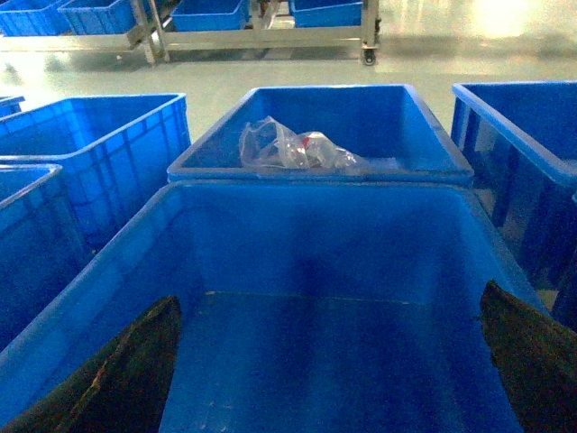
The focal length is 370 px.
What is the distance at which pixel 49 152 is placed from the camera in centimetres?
80.6

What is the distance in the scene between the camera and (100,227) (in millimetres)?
563

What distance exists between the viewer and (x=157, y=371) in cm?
8.6

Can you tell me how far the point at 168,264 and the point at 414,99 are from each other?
1.749ft

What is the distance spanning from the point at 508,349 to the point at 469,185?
32.8 cm

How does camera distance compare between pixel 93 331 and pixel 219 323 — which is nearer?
pixel 93 331

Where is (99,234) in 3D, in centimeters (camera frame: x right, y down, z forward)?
(-30.7, 1.5, 56.1)

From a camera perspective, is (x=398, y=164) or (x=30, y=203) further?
(x=398, y=164)

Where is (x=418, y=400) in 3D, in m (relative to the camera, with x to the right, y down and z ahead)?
(0.116, 0.168, 0.341)

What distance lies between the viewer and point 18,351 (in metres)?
0.210

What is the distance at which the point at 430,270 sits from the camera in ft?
1.325

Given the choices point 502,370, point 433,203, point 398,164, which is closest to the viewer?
point 502,370

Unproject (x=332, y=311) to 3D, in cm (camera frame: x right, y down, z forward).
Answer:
(4.3, 10.6, 43.9)

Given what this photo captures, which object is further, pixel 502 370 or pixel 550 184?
pixel 550 184

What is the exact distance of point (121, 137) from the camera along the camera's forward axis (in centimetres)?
59.8

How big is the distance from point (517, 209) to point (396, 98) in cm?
38.7

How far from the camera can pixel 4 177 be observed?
47.5 cm

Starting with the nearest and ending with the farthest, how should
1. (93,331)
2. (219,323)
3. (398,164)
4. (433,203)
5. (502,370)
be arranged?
(502,370) → (93,331) → (433,203) → (219,323) → (398,164)

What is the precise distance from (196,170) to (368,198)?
0.201 metres

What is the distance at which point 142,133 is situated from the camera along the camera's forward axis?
66.7 cm

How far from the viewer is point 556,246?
1.311 ft

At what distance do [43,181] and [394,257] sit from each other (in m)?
0.428

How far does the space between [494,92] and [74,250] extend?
812 millimetres
